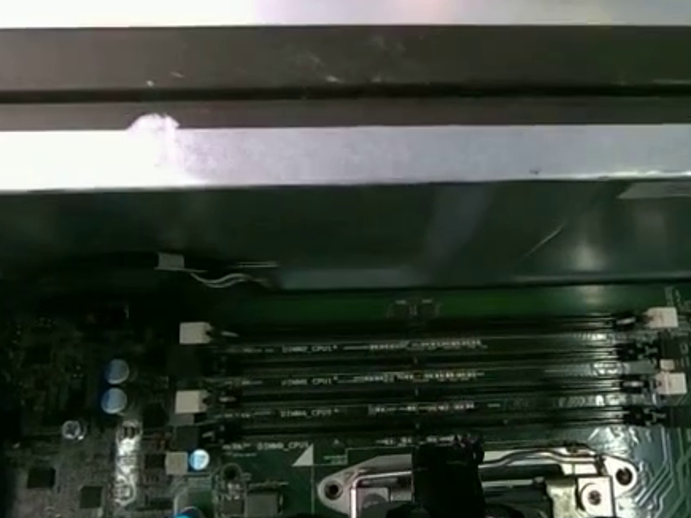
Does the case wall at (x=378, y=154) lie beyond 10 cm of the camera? No
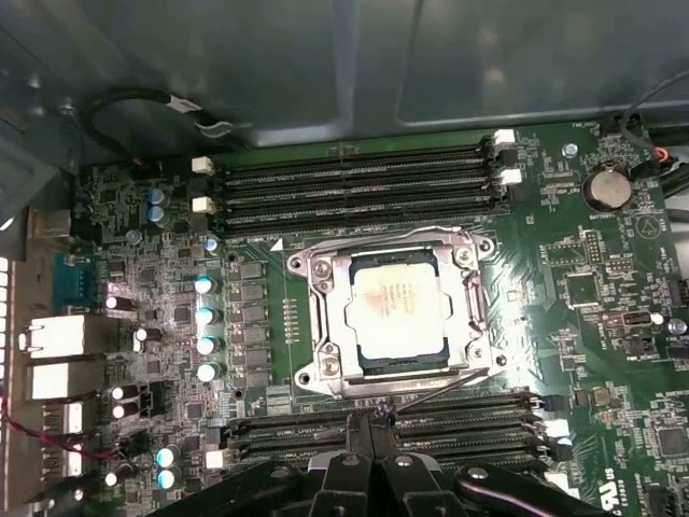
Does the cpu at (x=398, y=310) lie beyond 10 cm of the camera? Yes
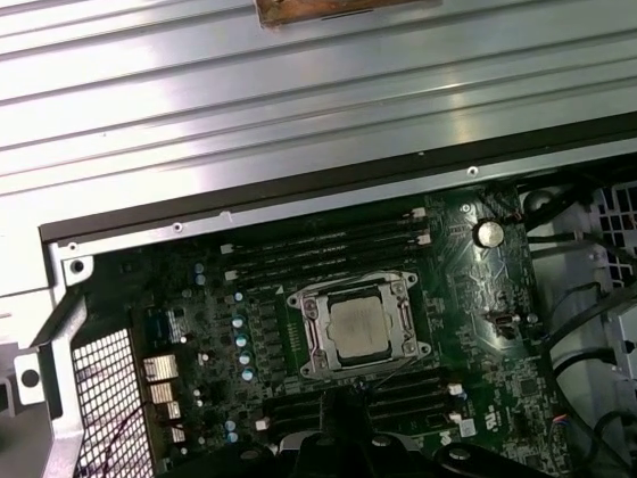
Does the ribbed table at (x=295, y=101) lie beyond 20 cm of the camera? Yes
